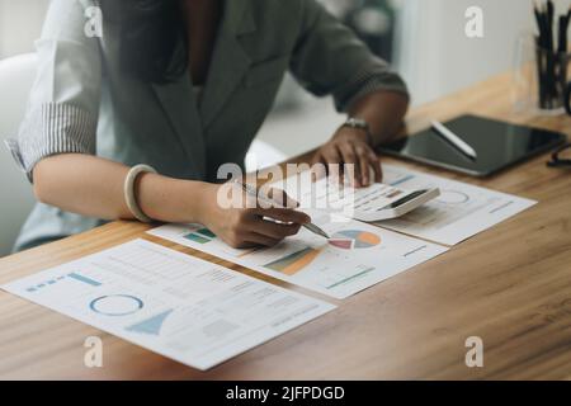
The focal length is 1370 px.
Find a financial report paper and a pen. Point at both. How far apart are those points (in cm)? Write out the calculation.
Financial report paper: at (319, 254), depth: about 158.2 cm
Pen: at (273, 202), depth: about 161.9 cm
Gap across the image: about 8.0 cm
Depth gap = 161.9 - 158.2 = 3.7 cm
Distance = sqrt(gap across the image^2 + depth gap^2) = sqrt(8.0^2 + 3.7^2) = 8.8 cm
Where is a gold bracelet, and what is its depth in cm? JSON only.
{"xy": [131, 192], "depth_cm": 165.4}
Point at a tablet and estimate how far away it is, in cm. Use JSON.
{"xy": [481, 140], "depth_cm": 197.1}
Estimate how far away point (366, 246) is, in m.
1.604
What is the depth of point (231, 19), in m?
1.945
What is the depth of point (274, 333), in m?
1.408
